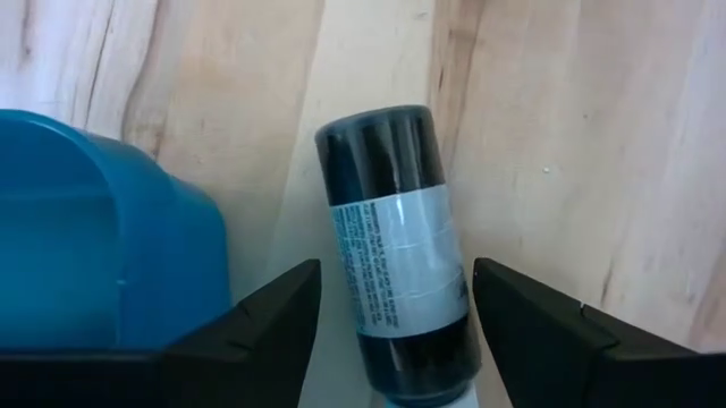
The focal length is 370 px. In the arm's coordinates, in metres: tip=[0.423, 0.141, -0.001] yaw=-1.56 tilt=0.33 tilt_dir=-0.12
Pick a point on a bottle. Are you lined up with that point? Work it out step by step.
Bottle: at (377, 145)
Spot straight below the gripper: (400, 271)
Offset right in the picture ≈ -0.008 m
Offset up in the picture ≈ 0.034 m
Picture right, in the arm's axes = (cos(yaw), sin(yaw)) = (cos(-1.56), sin(-1.56)) = (0.011, -1.000)
Picture up, in the arm's axes = (-sin(yaw), cos(yaw)) = (1.000, 0.011)
Move = offset right * picture right + offset up * picture up = -0.008 * (0.011, -1.000) + 0.034 * (1.000, 0.011) = (0.034, 0.008) m
New position = tip + move = (0.423, 0.141) + (0.034, 0.008) = (0.457, 0.149) m
Distance to move = sqrt(0.034^2 + 0.008^2) = 0.035 m
Lined up (within 0.02 m)? 0.035 >= 0.02, so no
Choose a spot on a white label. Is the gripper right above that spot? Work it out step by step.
White label: at (394, 228)
Spot straight below the gripper: (400, 271)
Offset right in the picture ≈ -0.004 m
Offset up in the picture ≈ 0.015 m
Picture right, in the arm's axes = (cos(yaw), sin(yaw)) = (cos(-1.56), sin(-1.56)) = (0.011, -1.000)
Picture up, in the arm's axes = (-sin(yaw), cos(yaw)) = (1.000, 0.011)
Move = offset right * picture right + offset up * picture up = -0.004 * (0.011, -1.000) + 0.015 * (1.000, 0.011) = (0.015, 0.004) m
New position = tip + move = (0.423, 0.141) + (0.015, 0.004) = (0.438, 0.145) m
Distance to move = sqrt(0.015^2 + 0.004^2) = 0.016 m
Lined up (within 0.02 m)? 0.016 < 0.02, so yes
